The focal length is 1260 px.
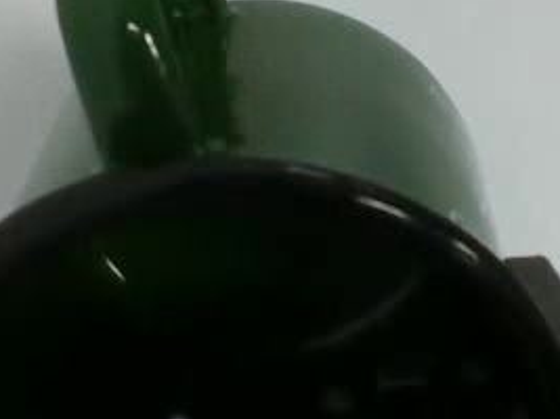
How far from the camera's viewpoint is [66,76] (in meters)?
0.36

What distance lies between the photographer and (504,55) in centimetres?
35.7

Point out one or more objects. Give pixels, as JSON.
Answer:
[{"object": "green mug", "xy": [250, 227]}]

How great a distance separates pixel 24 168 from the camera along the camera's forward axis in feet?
1.19

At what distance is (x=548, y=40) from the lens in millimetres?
356

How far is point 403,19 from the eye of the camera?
1.175 ft

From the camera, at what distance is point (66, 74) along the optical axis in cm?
36.3
